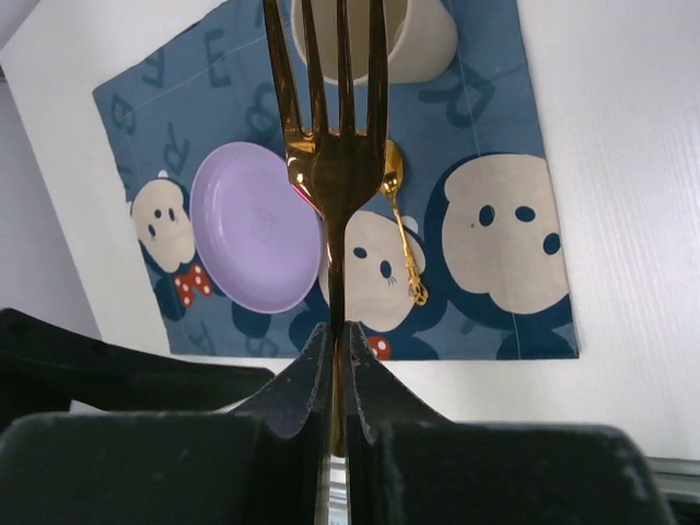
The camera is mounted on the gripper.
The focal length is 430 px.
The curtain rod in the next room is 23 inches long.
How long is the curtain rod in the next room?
The curtain rod is 23 inches long.
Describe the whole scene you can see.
A black gripper is holding a shiny copper-gold fork above a white table. Below it lies a blue placemat printed with cartoon mouse faces and letters. On the mat are a purple plate, a small golden spoon and a whitish cup.
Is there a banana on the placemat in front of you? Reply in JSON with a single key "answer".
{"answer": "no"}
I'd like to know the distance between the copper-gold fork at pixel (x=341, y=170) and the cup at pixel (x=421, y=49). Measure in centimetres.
20.4 cm
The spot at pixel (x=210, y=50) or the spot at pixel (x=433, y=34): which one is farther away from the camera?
the spot at pixel (x=210, y=50)
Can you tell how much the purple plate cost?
No, I can't tell its price.
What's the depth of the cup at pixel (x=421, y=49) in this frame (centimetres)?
28.6 cm
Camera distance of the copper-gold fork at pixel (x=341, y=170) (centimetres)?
12.7 cm
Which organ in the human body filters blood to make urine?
The kidney.
